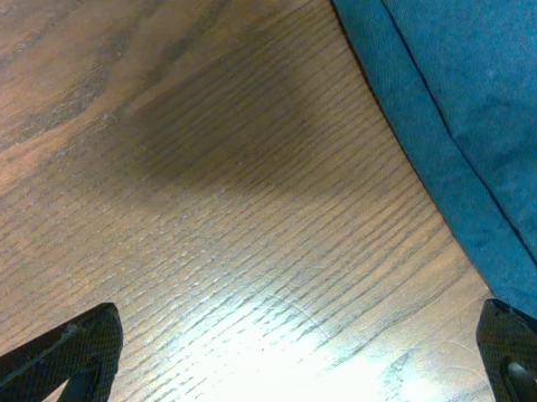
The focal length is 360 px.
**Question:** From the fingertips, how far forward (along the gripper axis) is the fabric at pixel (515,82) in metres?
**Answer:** about 0.118 metres

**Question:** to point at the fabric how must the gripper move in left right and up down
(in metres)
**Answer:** 0.109 metres to the right and 0.050 metres up

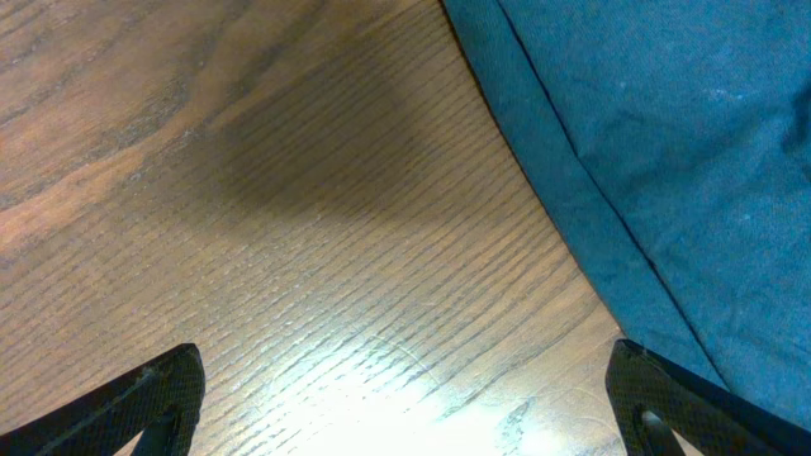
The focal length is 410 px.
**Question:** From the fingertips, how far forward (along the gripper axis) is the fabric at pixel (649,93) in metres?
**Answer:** about 0.119 metres

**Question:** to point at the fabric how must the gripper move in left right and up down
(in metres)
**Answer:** 0.109 metres to the right and 0.050 metres up

